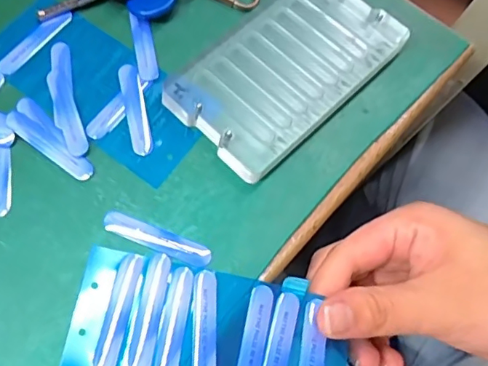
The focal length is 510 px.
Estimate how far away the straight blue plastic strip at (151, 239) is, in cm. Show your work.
Opposite edges: (104, 217), (210, 262)
Real size: about 5.3 cm
Apparent size = sqrt((210 - 104)^2 + (262 - 217)^2) = 115 px
Distance from the camera = focal length * real size / apparent size = 510 * 5.3 / 115 = 23.5 cm
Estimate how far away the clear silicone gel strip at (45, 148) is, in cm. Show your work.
Opposite edges: (7, 114), (91, 177)
Real size: about 5.0 cm
Apparent size = sqrt((91 - 7)^2 + (177 - 114)^2) = 105 px
Distance from the camera = focal length * real size / apparent size = 510 * 5.0 / 105 = 24.3 cm
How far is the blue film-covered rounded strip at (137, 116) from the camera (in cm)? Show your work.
Opposite edges: (126, 64), (145, 155)
Real size: about 4.7 cm
Apparent size = sqrt((145 - 126)^2 + (155 - 64)^2) = 93 px
Distance from the camera = focal length * real size / apparent size = 510 * 4.7 / 93 = 25.8 cm
